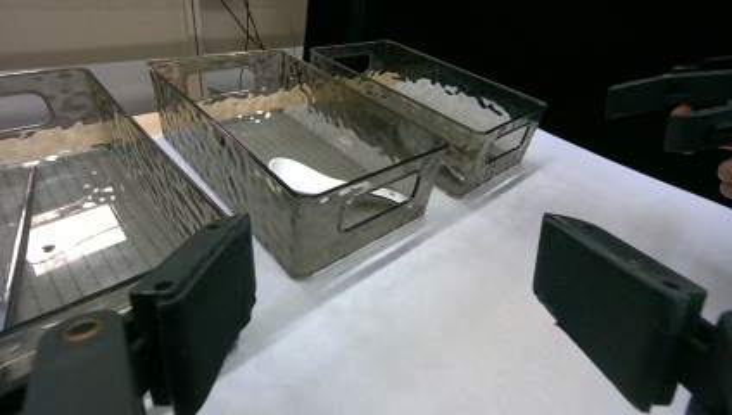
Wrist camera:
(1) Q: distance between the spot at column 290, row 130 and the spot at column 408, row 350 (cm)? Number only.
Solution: 30.2
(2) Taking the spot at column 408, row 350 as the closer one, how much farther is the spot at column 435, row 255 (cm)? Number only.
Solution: 7.6
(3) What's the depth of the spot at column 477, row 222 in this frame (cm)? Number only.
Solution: 36.4
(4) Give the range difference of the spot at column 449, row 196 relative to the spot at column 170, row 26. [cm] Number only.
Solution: -81.1
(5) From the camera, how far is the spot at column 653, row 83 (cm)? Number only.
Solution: 28.4
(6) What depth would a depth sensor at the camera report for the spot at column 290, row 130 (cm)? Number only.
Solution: 45.1
